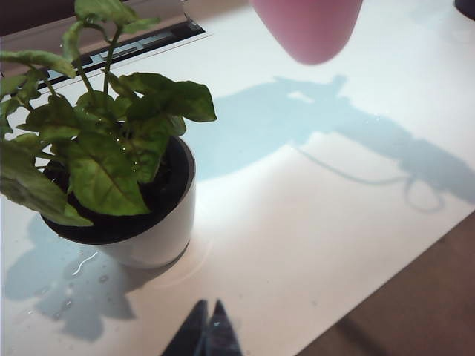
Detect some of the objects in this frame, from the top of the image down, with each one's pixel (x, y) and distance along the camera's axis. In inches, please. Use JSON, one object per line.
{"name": "pink plastic object", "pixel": [312, 32], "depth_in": 14.1}
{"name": "green potted plant", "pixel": [110, 170], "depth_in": 8.2}
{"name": "black round object", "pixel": [177, 171], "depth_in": 12.4}

